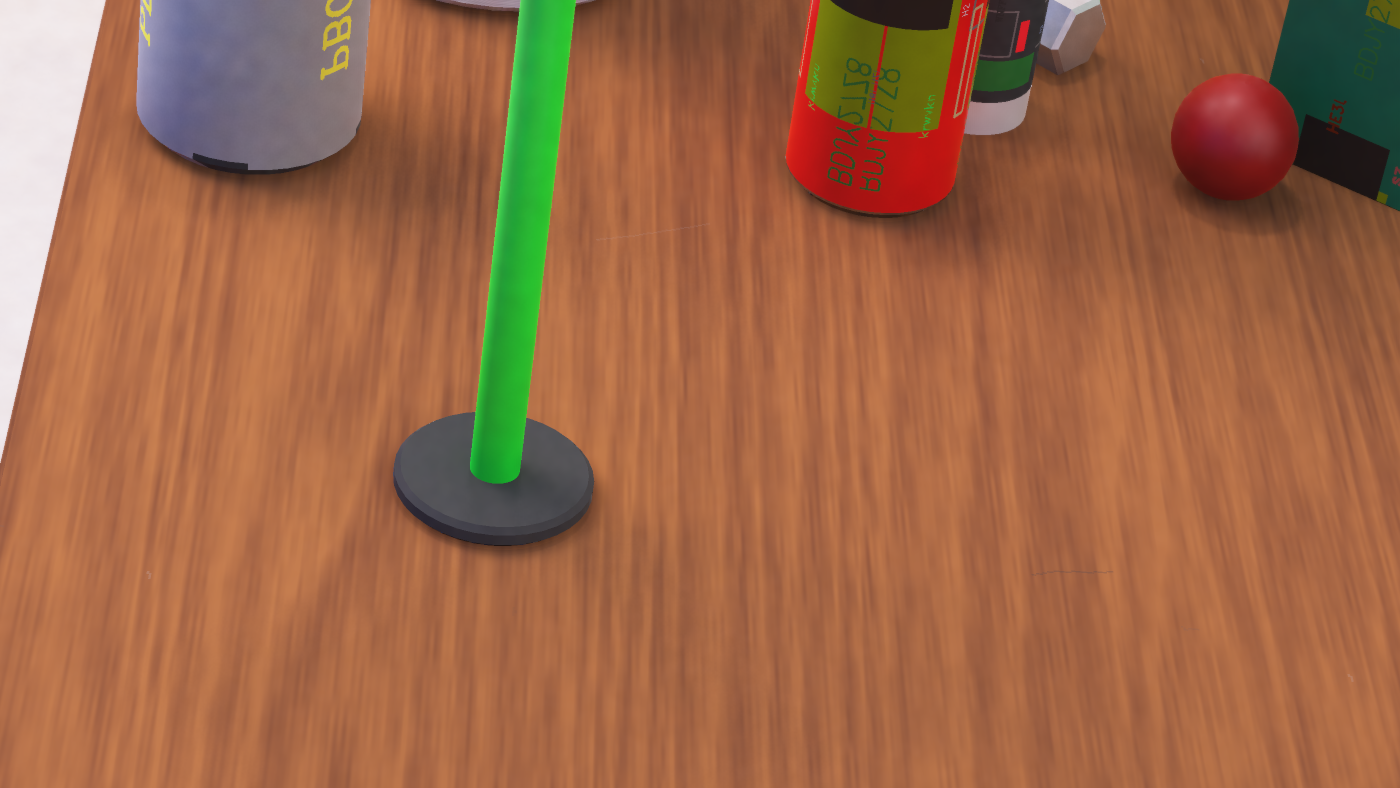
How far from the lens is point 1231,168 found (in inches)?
56.24

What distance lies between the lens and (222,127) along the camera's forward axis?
1368mm

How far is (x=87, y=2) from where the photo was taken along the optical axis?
3.092 meters

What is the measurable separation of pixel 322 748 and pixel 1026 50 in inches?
18.57

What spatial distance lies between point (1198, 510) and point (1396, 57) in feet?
0.801

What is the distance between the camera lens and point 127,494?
48.18 inches

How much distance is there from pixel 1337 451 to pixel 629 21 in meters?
0.360

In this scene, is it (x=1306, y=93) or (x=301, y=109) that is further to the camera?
(x=1306, y=93)

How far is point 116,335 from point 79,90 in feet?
5.663

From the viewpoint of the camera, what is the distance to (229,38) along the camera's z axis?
1346 millimetres

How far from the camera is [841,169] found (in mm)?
1402

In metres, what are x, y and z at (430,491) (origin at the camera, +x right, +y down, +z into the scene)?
(-0.089, 0.032, 1.232)

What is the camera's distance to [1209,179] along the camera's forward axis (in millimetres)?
1435

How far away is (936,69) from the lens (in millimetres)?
1376

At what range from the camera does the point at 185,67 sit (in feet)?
4.459

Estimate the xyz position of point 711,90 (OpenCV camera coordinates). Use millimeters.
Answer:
(5, -121, 1476)

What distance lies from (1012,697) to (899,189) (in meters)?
0.274

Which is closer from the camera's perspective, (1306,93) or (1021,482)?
(1021,482)

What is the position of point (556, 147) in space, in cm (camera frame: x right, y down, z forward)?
(-4.5, -7.8, 116.8)

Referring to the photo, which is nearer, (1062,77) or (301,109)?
(301,109)

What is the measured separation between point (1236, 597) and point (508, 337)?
10.33 inches
